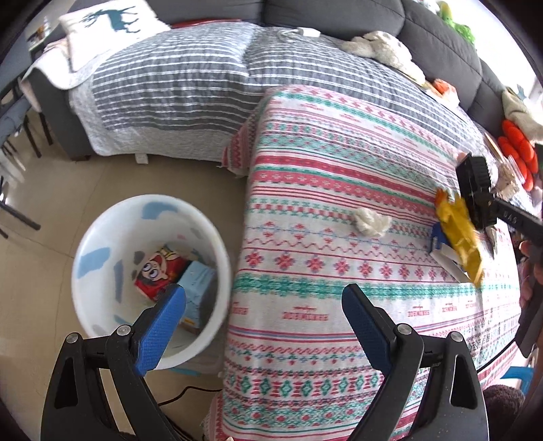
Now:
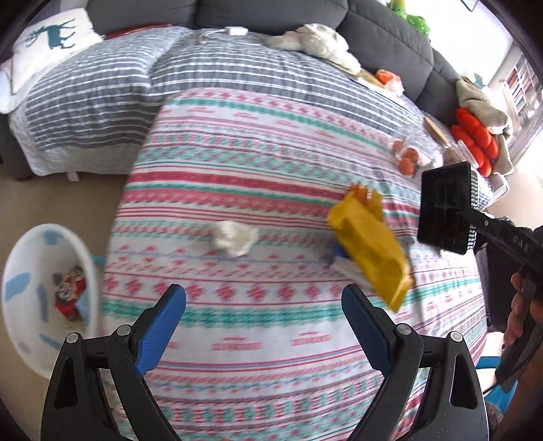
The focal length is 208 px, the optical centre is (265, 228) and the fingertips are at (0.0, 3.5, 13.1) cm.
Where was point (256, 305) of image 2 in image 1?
[386, 281]
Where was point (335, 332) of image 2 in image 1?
[432, 309]
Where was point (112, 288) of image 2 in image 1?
[255, 264]
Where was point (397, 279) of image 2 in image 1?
[478, 264]
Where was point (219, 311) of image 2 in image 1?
[361, 285]
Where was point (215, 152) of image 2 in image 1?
[337, 147]
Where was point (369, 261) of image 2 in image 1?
[463, 249]
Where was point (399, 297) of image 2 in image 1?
[479, 279]
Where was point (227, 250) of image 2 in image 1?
[368, 233]
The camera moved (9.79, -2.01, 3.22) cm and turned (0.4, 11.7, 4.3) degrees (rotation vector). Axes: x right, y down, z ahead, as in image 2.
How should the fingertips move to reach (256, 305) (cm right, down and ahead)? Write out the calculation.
In image 1: (386, 281)
Lens distortion: too large to triangulate
Depth by eye ≈ 17.6 cm
Right of the camera ≈ -0.8 cm
Down from the camera ≈ 6.9 cm
Offset = (right, down, depth) − fingertips = (-0.8, 6.9, 17.6) − (0.0, 3.5, 13.1) = (-0.8, 3.4, 4.5) cm
Between the fingers? no
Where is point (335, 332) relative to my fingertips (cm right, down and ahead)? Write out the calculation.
In image 1: (432, 309)
Lens distortion: too large to triangulate
Depth by eye ≈ 18.1 cm
Right of the camera ≈ 6.9 cm
Down from the camera ≈ 10.4 cm
Offset = (right, down, depth) − fingertips = (6.9, 10.4, 18.1) − (0.0, 3.5, 13.1) = (6.9, 6.9, 5.0) cm
Between the fingers? no
